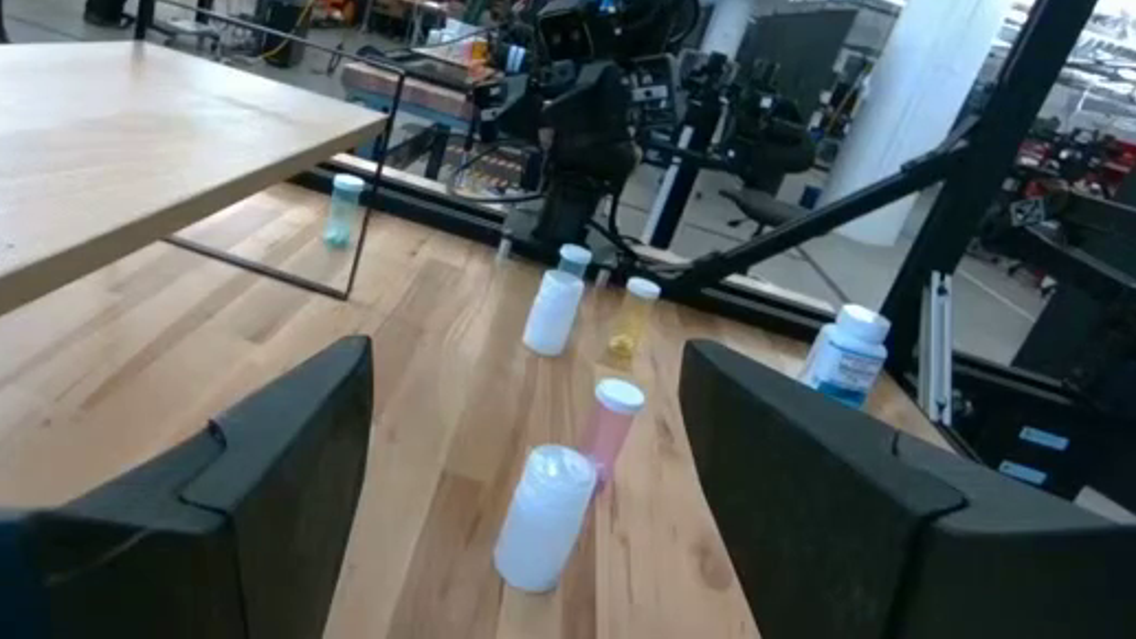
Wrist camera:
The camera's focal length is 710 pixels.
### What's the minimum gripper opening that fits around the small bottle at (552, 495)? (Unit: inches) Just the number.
1.3

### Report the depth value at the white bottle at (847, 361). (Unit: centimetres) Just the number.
59.2

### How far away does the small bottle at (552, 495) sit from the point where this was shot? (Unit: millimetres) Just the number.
308

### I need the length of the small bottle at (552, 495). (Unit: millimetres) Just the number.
67

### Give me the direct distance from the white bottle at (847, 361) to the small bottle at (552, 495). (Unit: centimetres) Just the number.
39.7

